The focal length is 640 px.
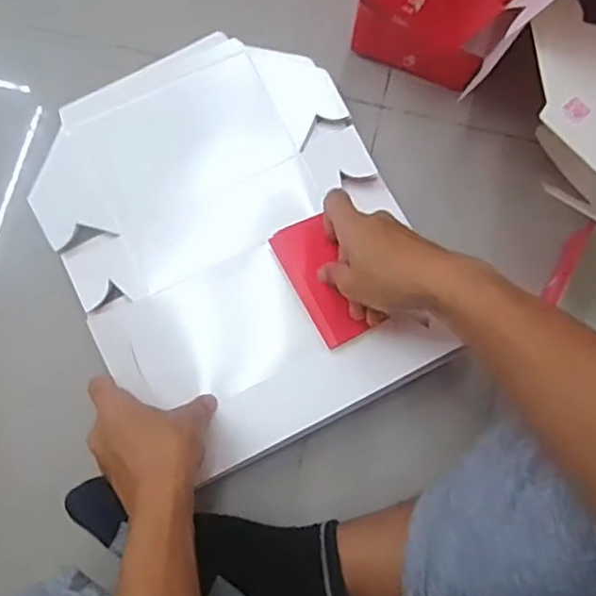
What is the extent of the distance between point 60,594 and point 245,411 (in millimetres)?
184

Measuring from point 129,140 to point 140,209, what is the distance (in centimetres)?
7.0

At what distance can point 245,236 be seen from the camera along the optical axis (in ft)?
1.865

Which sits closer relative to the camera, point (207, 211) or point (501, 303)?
point (501, 303)

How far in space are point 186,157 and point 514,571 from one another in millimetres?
427

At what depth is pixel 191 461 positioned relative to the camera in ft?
1.421

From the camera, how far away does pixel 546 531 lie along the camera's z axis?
396 mm

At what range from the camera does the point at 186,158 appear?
0.589 m

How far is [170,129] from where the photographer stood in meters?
0.594

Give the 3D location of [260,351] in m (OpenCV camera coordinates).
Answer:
(-0.032, 0.045, 0.544)

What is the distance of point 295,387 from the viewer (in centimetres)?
52.7

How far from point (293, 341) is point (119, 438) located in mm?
169

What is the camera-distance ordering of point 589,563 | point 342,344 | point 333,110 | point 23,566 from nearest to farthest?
point 589,563, point 342,344, point 333,110, point 23,566

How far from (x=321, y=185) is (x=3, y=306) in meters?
0.388

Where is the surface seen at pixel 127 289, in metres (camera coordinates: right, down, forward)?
(-0.146, -0.008, 0.550)

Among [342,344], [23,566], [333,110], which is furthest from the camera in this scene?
[23,566]

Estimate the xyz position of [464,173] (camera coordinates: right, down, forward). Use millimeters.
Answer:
(154, -115, 595)

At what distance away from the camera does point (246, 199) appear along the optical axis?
57.5 centimetres

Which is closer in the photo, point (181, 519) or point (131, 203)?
point (181, 519)

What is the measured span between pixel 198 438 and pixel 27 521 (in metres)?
0.326

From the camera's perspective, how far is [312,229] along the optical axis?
0.548 m

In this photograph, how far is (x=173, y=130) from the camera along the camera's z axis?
1.949 feet

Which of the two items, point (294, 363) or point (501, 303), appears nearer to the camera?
point (501, 303)
